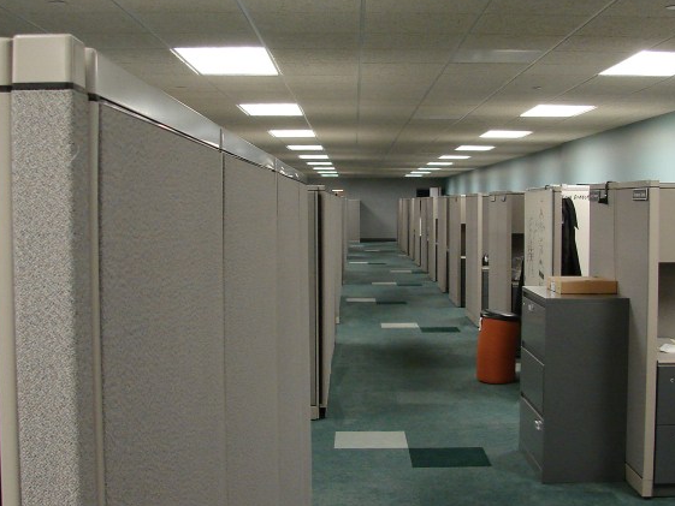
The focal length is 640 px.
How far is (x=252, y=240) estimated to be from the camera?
3.77ft

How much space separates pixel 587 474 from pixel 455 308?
533 centimetres

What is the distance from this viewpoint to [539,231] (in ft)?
15.8

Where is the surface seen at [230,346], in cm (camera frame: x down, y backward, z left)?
(14, -97, 16)

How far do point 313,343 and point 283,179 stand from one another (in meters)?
2.73

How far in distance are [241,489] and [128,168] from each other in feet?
2.18

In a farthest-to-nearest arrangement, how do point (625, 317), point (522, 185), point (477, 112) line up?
point (522, 185), point (477, 112), point (625, 317)

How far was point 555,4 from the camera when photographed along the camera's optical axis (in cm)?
360

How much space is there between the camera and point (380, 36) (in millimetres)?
4378

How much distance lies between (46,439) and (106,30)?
4.45 meters

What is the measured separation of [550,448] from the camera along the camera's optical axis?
3204 mm

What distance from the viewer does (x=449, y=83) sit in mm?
5904

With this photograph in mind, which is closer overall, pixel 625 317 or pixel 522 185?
pixel 625 317

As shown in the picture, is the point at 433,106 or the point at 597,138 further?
the point at 597,138

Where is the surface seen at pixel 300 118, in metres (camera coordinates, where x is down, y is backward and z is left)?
(-1.79, -8.42, 0.49)

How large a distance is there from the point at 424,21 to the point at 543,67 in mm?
1717

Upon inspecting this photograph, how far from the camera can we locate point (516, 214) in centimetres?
607

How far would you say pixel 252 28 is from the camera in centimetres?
426

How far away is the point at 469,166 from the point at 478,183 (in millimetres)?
1575

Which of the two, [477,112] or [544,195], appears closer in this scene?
[544,195]

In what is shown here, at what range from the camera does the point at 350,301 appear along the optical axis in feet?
30.8

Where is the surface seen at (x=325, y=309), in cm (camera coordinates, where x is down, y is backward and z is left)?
(39, -450, 8)

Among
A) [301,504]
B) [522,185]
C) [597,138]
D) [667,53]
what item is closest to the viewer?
[301,504]
